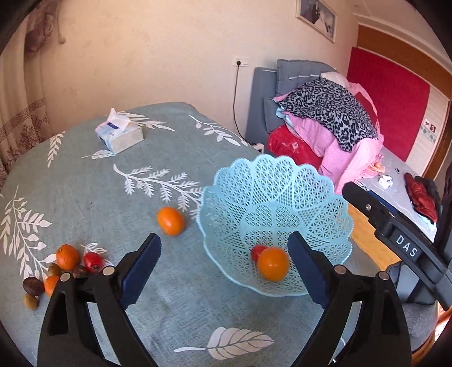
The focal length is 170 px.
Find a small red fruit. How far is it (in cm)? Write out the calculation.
Pixel: (258, 251)
Edge pixels: (251, 259), (261, 244)
Span in the image = √((261 - 251)² + (259 - 244)²) = 18 px
True span ≈ 2.3 cm
Depth = focal length · true span / span in the image = 170 · 2.3 / 18 = 21.7 cm
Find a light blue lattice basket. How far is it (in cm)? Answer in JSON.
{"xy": [282, 192], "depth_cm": 29.1}
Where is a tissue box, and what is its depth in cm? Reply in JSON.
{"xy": [120, 132], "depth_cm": 34.5}
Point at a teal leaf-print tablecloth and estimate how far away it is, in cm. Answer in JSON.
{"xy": [85, 183], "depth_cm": 27.9}
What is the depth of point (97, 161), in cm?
33.0
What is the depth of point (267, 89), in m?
1.407
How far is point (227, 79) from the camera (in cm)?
127.6
